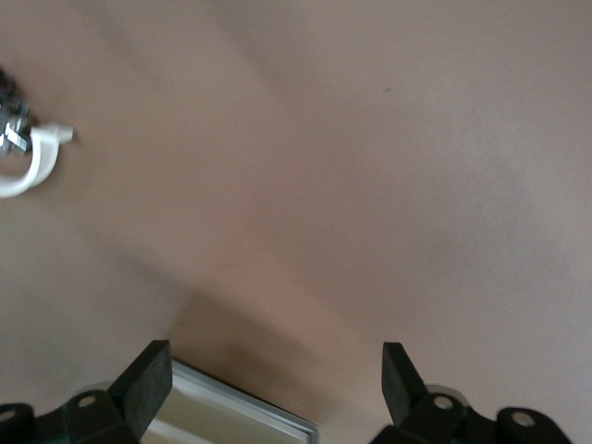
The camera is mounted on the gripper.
1. Which is at less depth: pixel 117,190 or pixel 55,47? Answer in JSON.
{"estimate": "pixel 55,47"}
2. What distance separates pixel 455,152 from the camera, in cm? No need to be exact. Answer in JSON.
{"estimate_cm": 31}
3. What's the as-the-crow-flies distance from pixel 272,91 to pixel 117,190, in cm? No need to be exact. Answer in JSON.
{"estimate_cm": 20}
4. what depth is pixel 408,161 at
Measure in cm. No need to be exact. Answer in JSON.
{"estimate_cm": 32}
5. Would you say pixel 145,118 lies more than 20 cm from where the camera is? Answer in JSON.
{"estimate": true}
6. Compute the depth of pixel 365,342 in camera coordinates. Measure in cm. No need to be exact. Answer in JSON.
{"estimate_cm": 45}
